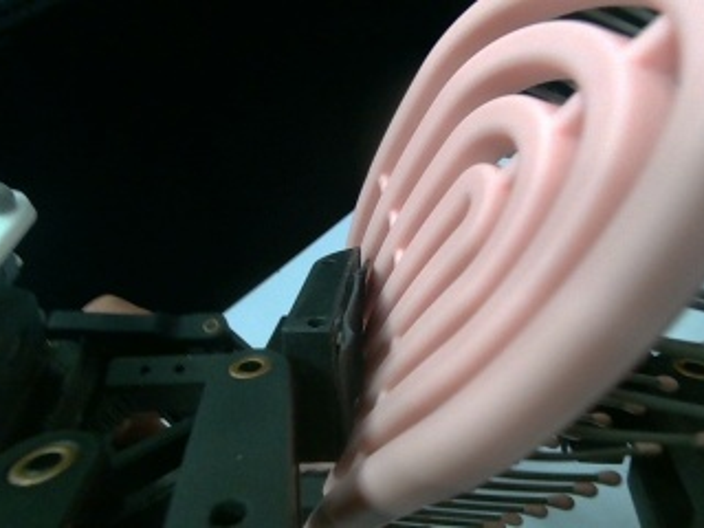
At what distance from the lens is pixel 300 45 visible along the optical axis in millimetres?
1032

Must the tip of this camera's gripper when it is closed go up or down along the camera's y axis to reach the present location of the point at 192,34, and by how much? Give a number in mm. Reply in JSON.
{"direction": "up", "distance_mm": 440}

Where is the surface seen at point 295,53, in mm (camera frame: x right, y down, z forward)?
(-118, -449, 1032)

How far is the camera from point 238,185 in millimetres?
1051

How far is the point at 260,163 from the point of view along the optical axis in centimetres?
106.3

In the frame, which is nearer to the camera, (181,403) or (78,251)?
(181,403)

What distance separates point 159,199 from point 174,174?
0.057m

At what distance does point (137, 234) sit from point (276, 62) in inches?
17.71

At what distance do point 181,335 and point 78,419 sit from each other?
35 millimetres

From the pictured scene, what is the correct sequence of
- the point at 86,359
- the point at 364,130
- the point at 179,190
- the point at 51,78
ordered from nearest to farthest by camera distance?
the point at 86,359, the point at 51,78, the point at 179,190, the point at 364,130

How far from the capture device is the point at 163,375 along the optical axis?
5.89 inches

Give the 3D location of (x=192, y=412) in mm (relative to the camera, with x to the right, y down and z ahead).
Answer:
(-50, 47, 155)

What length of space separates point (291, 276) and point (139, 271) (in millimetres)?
625

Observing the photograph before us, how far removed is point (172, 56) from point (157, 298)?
1.572 ft

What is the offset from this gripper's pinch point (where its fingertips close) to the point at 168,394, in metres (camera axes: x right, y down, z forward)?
(-0.075, 0.032, 0.040)

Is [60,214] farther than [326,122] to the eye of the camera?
No

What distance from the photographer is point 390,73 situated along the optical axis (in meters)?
1.178

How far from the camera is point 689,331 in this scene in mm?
245

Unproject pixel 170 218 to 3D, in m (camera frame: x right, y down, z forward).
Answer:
(-0.363, -0.091, 0.997)

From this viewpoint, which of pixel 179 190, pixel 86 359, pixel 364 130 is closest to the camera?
pixel 86 359

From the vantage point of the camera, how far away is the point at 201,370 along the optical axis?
151mm

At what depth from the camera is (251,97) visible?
101.3cm

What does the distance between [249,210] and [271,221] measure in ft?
0.192

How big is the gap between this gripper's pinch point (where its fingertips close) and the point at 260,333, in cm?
34.5

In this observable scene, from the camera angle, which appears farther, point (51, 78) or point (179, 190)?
point (179, 190)

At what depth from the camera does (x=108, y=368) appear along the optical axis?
0.499 ft
